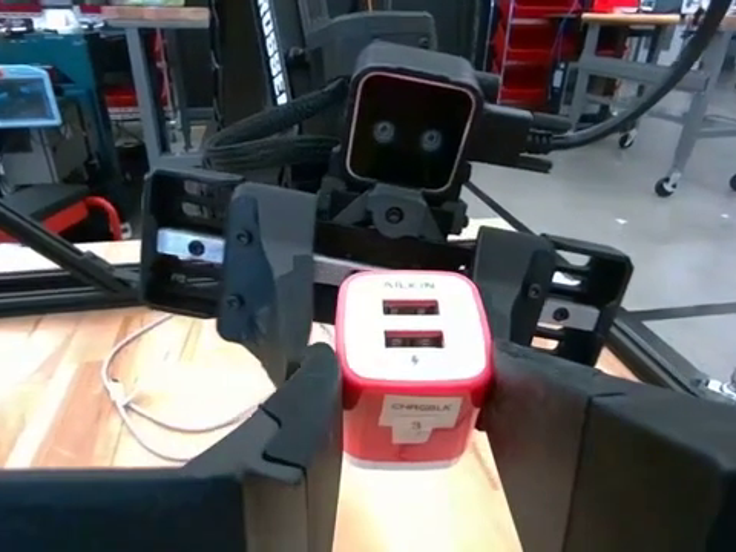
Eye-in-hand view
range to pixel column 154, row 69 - 2.20 meters.
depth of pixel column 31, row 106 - 1.98 meters.
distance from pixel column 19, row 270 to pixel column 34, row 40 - 1.88 meters.
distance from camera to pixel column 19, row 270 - 0.57 meters.
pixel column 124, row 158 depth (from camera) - 2.64 meters.
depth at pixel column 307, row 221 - 0.17 meters.
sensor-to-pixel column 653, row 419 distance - 0.05 meters.
